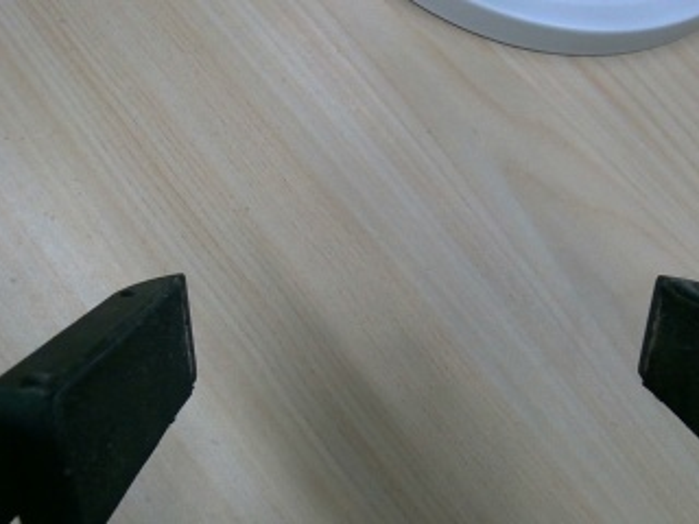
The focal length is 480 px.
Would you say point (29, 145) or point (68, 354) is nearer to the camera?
point (68, 354)

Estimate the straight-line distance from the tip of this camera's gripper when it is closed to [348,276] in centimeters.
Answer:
4.1

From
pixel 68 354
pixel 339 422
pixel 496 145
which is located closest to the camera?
pixel 68 354

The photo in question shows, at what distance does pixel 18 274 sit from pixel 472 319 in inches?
5.42

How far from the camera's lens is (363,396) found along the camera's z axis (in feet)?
0.469

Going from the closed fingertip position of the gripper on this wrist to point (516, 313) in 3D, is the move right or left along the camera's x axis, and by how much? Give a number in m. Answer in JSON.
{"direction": "right", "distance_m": 0.039}

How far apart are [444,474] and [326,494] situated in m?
0.035

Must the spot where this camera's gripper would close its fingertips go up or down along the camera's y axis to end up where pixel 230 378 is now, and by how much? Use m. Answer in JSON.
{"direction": "down", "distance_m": 0.028}

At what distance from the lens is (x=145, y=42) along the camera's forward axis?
0.162m

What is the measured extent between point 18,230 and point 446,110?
0.463ft

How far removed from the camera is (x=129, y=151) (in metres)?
0.154

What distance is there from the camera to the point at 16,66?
0.158m

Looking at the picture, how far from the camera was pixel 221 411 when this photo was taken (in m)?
0.140

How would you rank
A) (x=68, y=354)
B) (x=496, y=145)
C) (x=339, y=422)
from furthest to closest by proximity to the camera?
(x=496, y=145) > (x=339, y=422) > (x=68, y=354)

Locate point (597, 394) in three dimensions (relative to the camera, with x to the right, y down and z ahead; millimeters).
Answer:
(79, 42, 147)

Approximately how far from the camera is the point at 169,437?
0.137 m

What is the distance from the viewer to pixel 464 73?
0.167m

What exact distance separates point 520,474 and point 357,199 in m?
0.099

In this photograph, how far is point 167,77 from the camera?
0.526 feet

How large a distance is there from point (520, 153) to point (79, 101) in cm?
14.7

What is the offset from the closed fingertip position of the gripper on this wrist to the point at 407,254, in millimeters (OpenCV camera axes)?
(4, -9, 41)

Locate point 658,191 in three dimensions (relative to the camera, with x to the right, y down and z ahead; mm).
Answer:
(110, -25, 163)

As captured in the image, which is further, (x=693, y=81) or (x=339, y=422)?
(x=693, y=81)

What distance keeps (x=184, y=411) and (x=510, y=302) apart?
10.5 cm

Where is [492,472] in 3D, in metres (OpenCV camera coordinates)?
(0.043, 0.064, 0.140)

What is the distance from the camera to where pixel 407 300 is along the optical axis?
0.149m

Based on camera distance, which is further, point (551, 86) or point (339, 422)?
point (551, 86)
